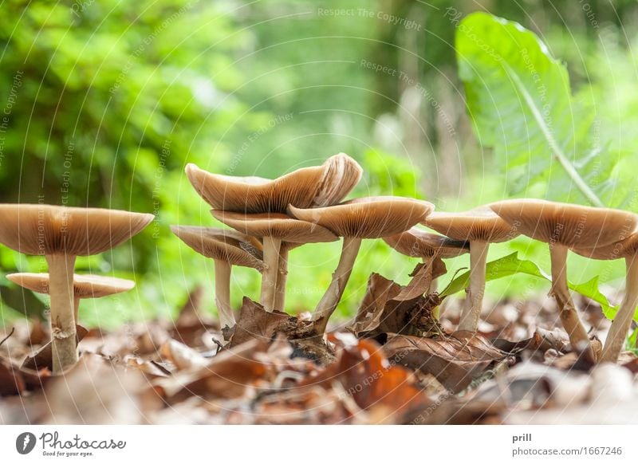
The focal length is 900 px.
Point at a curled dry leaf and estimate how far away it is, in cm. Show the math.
Position in the image: (445, 356)
Opposite edges: (383, 348), (502, 359)
Apparent size = √((502 − 383)² + (359 − 348)²) = 120 px
Actual size ≈ 4.3 cm
Distance = focal length × actual size / apparent size = 900 × 4.3 / 120 = 32.2 cm
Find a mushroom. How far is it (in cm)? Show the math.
Position in the image: (278, 188)
Opposite edges: (198, 193), (360, 178)
Apparent size = √((360 − 198)² + (193 − 178)²) = 163 px
Actual size ≈ 6.0 cm
Distance = focal length × actual size / apparent size = 900 × 6.0 / 163 = 33.1 cm
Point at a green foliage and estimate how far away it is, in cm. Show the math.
Position in the image: (531, 112)
Opposite edges: (466, 17), (595, 204)
Apparent size = √((595 − 466)² + (204 − 17)²) = 227 px
Actual size ≈ 10.6 cm
Distance = focal length × actual size / apparent size = 900 × 10.6 / 227 = 42.0 cm
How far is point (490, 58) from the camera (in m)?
0.418
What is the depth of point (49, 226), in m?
0.294
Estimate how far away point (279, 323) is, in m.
0.331
